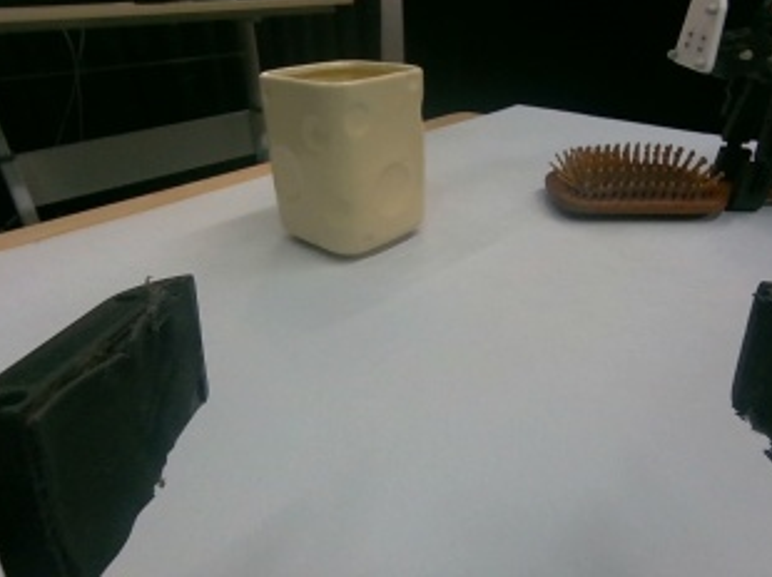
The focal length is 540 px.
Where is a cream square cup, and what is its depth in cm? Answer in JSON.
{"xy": [342, 105], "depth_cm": 29.8}
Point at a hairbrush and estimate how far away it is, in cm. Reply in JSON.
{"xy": [651, 180], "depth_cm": 39.9}
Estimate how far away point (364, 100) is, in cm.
30.4
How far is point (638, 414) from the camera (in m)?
0.223
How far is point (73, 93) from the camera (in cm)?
156.9
